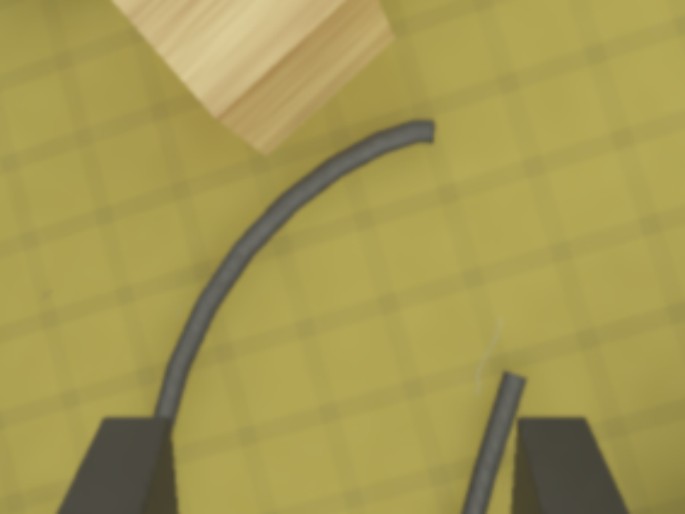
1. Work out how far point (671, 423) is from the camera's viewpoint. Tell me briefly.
I'd say 0.263 metres.
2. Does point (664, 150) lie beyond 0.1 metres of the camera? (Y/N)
Y
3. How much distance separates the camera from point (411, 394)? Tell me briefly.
It's roughly 0.275 metres from the lens.
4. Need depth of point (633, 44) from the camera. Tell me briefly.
I'd say 0.273 metres.
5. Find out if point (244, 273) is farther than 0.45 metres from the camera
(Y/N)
N
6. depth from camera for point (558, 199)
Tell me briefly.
It's 0.273 metres away.
